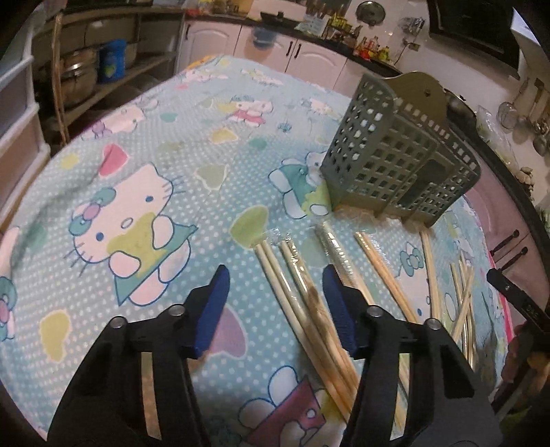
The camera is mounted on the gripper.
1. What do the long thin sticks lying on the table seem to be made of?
Most of them seem to be made of wood.
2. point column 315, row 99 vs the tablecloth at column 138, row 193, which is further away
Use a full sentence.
Comparing point column 315, row 99 with the tablecloth at column 138, row 193, the object at greater depth is point column 315, row 99.
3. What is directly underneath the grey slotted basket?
A patterned tablecloth
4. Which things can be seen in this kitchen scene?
A grey slotted basket, several long thin sticks, a cartoon-print tablecloth, black gripper fingers, shelves with metal pots, and pink cabinets are in view.
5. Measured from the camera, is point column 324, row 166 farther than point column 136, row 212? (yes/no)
yes
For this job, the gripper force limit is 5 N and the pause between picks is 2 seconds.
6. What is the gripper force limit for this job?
The gripper force limit is 5 N.
